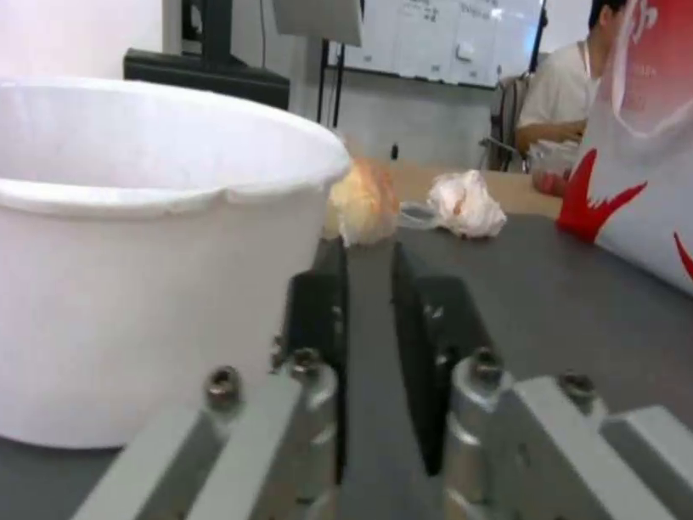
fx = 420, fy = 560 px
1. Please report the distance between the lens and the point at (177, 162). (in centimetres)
29.6 centimetres.
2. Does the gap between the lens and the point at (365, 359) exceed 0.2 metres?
Yes.
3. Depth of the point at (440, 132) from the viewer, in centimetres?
329.2 centimetres.
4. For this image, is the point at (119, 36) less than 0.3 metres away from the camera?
No.
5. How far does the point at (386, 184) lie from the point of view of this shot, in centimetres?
38.9 centimetres.
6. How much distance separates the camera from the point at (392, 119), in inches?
123.4 inches.
